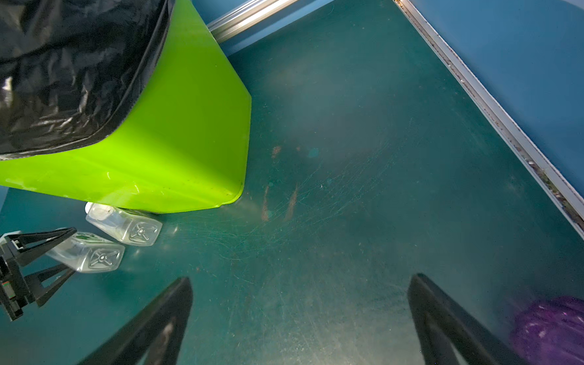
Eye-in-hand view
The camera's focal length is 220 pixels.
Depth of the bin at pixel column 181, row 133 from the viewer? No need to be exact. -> roughly 255 mm
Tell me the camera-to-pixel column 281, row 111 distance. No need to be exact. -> roughly 415 mm
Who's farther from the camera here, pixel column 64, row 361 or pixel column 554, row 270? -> pixel column 64, row 361
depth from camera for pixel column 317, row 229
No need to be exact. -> roughly 326 mm
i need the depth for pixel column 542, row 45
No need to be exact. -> roughly 238 mm
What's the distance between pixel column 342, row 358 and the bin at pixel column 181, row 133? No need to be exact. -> roughly 307 mm
